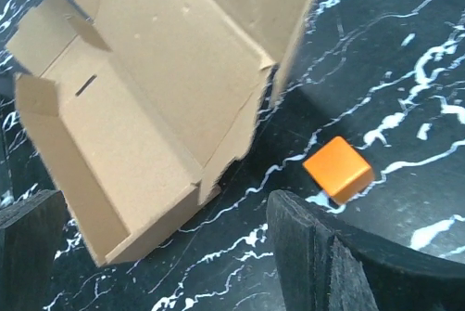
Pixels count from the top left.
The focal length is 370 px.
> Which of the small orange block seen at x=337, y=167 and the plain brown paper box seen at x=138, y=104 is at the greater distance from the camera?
the plain brown paper box
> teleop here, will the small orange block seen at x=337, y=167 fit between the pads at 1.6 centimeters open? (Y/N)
N
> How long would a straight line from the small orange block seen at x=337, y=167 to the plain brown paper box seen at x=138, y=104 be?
20.4 centimeters
